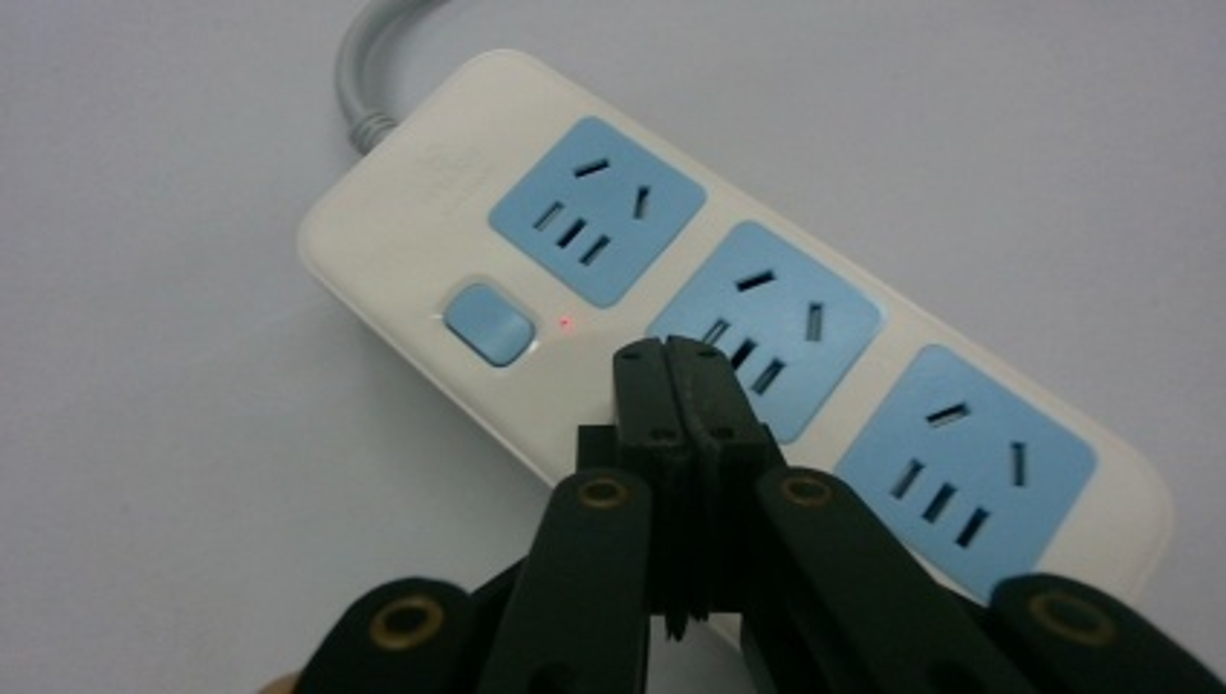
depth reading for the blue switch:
12.3 cm
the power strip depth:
12.8 cm
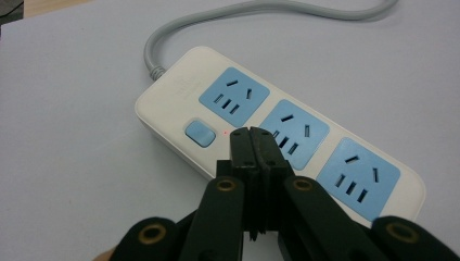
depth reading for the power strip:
14.9 cm
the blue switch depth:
14.0 cm
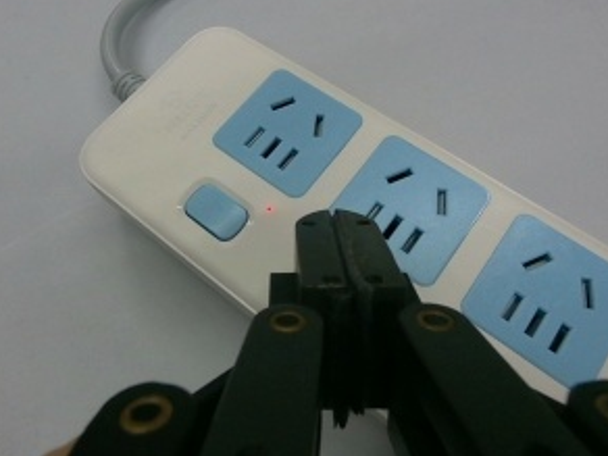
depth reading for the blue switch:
12.7 cm
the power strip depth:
13.4 cm
